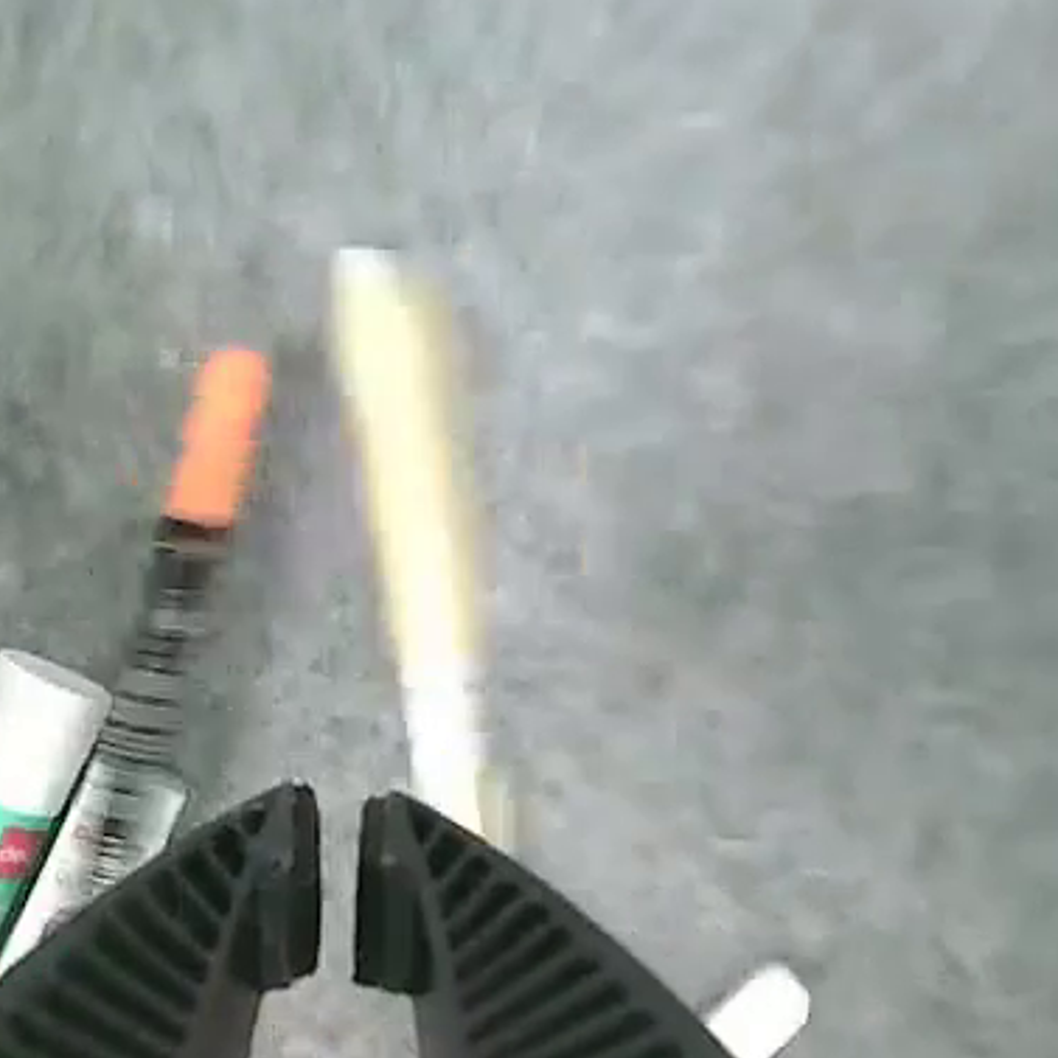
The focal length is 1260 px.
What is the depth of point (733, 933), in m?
0.227
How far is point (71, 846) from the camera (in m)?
0.202
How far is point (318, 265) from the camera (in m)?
0.216
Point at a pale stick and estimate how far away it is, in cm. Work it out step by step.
Position in the image: (413, 484)
Endpoints: (374, 553), (476, 539)
Size in the image = √((476 − 374)² + (553 − 539)²) = 103 px
Physical size ≈ 1.8 cm
Depth = focal length × physical size ÷ size in the image = 1260 × 1.8 ÷ 103 = 22.0 cm
